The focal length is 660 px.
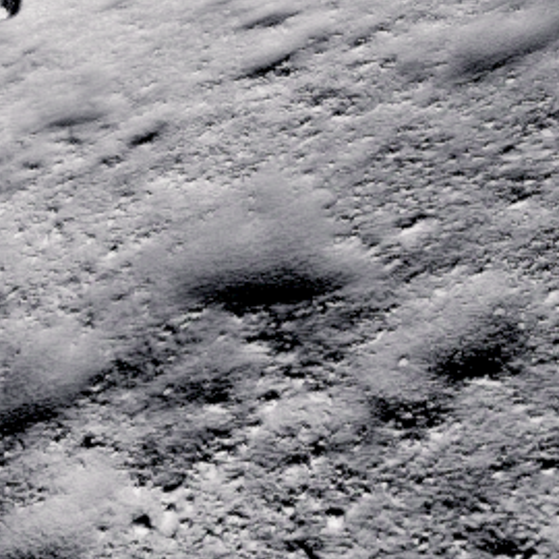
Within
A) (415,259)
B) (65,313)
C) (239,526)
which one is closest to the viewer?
(239,526)

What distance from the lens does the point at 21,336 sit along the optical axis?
4731 millimetres

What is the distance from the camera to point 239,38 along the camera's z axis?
6952 millimetres

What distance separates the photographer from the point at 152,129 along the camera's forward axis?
6198 millimetres

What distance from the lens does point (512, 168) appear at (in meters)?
3.90

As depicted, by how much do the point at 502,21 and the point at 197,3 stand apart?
4.27 meters

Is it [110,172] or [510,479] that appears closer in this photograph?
[510,479]

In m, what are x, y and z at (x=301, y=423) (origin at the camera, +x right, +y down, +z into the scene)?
(0.09, 0.66, 3.15)

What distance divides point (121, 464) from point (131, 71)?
5261 millimetres

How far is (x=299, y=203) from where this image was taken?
454 cm

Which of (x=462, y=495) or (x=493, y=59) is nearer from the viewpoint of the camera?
(x=462, y=495)

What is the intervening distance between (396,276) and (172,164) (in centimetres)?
272

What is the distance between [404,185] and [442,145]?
0.41 m

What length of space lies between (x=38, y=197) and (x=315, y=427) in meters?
4.11

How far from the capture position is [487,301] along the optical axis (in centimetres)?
325

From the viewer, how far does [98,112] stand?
6.90 m

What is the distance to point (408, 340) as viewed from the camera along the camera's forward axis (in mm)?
3259

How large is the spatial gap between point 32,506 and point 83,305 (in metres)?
1.60

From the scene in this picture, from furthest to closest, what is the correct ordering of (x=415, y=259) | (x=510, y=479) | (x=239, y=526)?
(x=415, y=259)
(x=239, y=526)
(x=510, y=479)

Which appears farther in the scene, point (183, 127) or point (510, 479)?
point (183, 127)

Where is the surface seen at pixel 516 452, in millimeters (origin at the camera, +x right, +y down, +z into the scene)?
(893, 652, 2649)

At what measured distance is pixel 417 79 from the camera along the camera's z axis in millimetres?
5157

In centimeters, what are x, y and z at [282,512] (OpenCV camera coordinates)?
(0, 98, 286)
